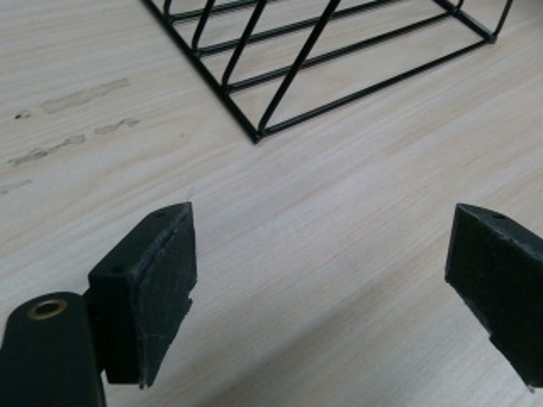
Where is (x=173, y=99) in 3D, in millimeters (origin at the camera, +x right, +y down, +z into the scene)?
(-47, -50, 179)

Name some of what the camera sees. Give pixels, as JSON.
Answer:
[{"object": "wire rack", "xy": [321, 58]}]

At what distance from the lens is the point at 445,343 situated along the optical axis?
13.1 cm

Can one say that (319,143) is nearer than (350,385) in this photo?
No

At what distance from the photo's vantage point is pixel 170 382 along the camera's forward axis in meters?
0.117

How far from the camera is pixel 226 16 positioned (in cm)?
21.9

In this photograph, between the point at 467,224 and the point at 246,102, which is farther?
the point at 246,102

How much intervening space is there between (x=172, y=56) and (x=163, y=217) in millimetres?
137

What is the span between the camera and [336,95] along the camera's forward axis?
0.641ft

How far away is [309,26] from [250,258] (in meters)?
0.159

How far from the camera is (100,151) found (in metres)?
0.158

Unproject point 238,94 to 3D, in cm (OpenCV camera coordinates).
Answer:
(-1.7, -5.6, 18.7)

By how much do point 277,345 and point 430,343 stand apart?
56 millimetres

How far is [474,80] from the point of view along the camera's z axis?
21.8cm

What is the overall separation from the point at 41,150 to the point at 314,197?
0.380ft

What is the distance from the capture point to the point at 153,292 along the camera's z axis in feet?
0.235

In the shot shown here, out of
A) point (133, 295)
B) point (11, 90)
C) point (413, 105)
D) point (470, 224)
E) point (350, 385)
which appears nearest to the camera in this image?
point (133, 295)

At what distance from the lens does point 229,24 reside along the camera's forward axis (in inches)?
8.49
